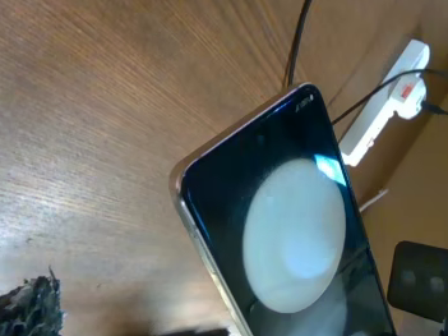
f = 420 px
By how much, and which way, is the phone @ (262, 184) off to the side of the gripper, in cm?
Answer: right by 0.1 cm
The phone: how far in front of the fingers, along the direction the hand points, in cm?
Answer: 4.9 cm
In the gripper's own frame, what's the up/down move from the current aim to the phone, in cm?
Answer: up by 0.5 cm
